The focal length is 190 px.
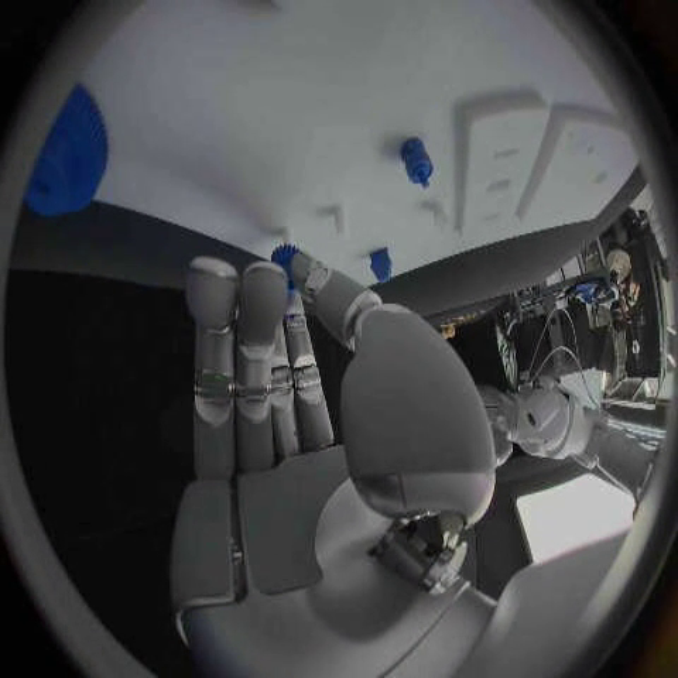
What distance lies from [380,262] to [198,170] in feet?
0.50

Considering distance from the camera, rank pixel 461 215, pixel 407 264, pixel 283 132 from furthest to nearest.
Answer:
1. pixel 407 264
2. pixel 461 215
3. pixel 283 132

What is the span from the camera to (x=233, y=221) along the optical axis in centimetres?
10.6

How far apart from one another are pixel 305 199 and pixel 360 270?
0.388ft

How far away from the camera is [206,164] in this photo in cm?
6.5

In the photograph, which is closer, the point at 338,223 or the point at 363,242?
the point at 338,223

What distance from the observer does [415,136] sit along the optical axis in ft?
0.23

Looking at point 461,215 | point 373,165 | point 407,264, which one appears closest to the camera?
point 373,165

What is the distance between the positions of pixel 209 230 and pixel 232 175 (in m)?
0.04

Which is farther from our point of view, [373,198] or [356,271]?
[356,271]

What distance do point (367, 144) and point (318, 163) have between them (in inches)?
1.04

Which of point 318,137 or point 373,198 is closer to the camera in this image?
point 318,137

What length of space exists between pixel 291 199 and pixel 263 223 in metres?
0.03

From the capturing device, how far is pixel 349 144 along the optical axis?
0.245 ft

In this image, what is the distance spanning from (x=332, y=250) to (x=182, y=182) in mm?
125

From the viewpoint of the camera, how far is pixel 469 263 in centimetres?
22.9

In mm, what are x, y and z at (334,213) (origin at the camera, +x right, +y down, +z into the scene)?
(0, -69, 122)

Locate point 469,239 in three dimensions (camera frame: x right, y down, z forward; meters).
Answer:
(0.144, -0.084, 0.161)

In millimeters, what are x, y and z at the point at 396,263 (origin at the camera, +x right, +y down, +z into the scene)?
(72, -70, 208)

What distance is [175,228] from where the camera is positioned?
99 millimetres

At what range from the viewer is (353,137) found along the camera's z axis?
7.1cm

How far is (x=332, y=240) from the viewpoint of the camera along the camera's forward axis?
0.498 ft

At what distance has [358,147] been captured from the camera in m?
0.08
